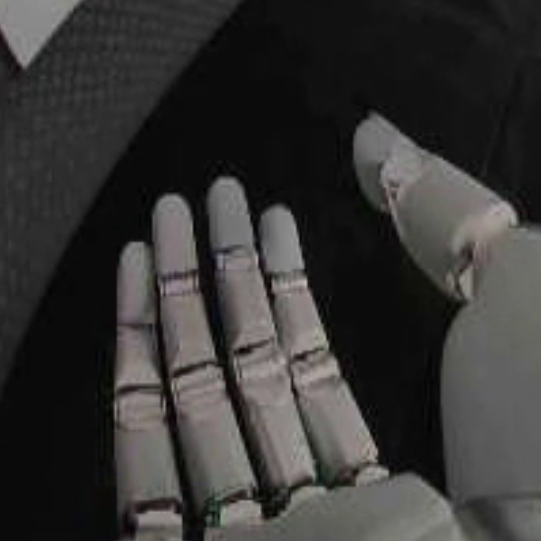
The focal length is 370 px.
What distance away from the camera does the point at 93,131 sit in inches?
8.81

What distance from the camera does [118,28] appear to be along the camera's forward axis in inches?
7.52

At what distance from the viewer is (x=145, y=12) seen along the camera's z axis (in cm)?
20.3

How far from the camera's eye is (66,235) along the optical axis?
25.1 cm

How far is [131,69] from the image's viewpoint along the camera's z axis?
0.225 m
